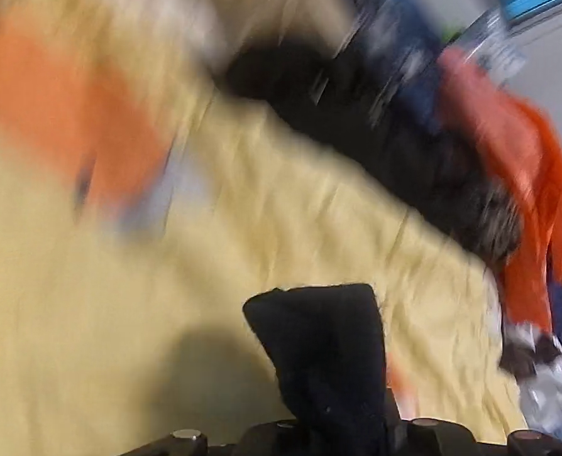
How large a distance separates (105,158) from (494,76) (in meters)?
2.031

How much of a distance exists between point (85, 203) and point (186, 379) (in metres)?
0.083

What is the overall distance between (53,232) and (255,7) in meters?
0.260

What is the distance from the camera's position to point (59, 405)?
12.0 cm

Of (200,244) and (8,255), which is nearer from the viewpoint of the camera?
(8,255)

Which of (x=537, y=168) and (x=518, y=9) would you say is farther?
(x=518, y=9)

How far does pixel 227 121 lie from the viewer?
11.07 inches

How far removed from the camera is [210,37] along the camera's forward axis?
1.114 feet

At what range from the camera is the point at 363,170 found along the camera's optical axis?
36.4 cm

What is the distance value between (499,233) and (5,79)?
0.572m

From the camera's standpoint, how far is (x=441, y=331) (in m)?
0.362

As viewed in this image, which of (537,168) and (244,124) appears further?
(537,168)

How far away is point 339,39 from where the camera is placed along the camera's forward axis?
37.5 cm

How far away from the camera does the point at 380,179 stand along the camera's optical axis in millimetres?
375

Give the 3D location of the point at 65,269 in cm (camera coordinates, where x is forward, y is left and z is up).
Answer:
(15.4, 7.7, -1.2)

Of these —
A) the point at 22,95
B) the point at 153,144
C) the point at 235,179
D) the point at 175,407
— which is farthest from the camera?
the point at 235,179

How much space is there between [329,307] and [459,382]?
0.277 meters

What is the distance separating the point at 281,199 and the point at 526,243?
562 millimetres

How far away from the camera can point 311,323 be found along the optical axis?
0.120m

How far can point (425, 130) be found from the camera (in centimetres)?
59.1

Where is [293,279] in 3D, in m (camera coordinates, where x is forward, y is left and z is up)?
(0.270, -0.007, -0.030)

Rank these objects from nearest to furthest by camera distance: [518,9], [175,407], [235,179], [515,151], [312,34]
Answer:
[175,407]
[235,179]
[312,34]
[515,151]
[518,9]

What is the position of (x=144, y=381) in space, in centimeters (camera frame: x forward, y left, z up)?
(14.9, 4.8, -5.0)
